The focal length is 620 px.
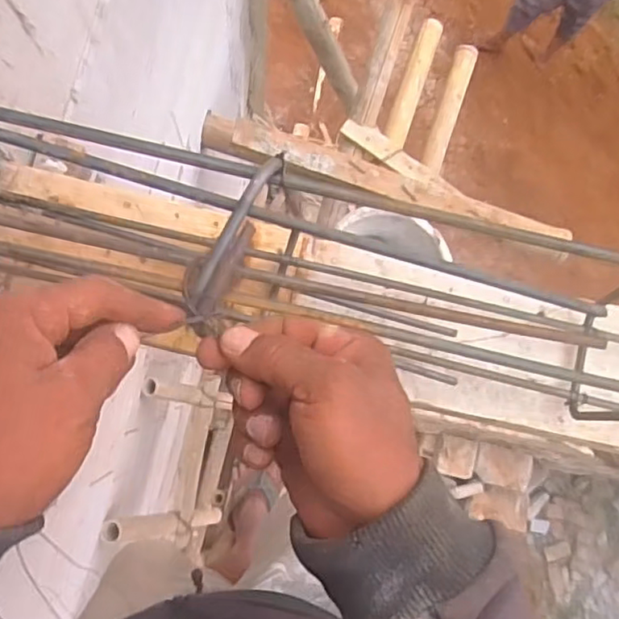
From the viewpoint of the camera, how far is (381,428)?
25.4 cm

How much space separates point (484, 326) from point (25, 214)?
1.219 ft

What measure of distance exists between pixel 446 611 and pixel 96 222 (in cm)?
37.4

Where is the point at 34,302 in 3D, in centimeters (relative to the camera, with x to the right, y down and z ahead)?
(-10.7, -0.3, 24.1)

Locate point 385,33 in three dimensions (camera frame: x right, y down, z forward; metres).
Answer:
(0.163, -0.590, 1.325)

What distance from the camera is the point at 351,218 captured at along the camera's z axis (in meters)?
1.14

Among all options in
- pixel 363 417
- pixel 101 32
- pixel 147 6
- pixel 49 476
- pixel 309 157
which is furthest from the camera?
pixel 309 157

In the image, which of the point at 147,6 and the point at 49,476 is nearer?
the point at 49,476

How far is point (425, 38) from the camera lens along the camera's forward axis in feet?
4.45

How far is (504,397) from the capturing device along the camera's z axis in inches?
19.60

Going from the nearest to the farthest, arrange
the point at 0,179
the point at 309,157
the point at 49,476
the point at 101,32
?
the point at 49,476 → the point at 0,179 → the point at 101,32 → the point at 309,157

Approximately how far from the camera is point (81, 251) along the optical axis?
0.48 m

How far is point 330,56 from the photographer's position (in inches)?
61.76

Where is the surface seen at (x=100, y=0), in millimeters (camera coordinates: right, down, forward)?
(-201, -297, 596)

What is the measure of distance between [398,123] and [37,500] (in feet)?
4.08

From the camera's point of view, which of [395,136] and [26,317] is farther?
[395,136]

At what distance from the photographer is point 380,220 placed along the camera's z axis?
3.756 ft

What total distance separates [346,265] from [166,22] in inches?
20.74

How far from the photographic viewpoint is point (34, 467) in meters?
0.22

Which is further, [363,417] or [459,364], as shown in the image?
[459,364]

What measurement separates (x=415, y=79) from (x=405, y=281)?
0.98 metres

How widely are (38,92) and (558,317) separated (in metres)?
0.47

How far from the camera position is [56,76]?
545mm
